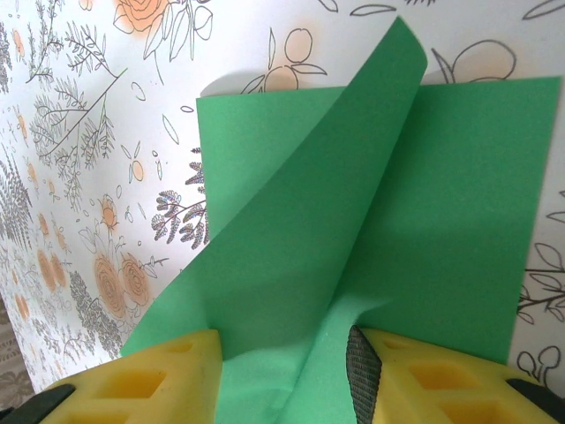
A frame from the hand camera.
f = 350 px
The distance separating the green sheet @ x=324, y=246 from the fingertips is 3.1 centimeters.
